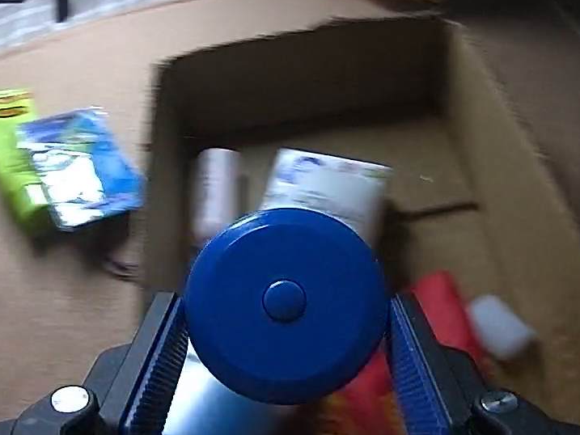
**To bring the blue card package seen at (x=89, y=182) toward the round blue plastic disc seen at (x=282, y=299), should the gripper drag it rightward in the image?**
yes

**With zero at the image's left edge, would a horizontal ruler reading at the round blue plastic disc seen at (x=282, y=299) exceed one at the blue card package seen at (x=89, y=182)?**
yes

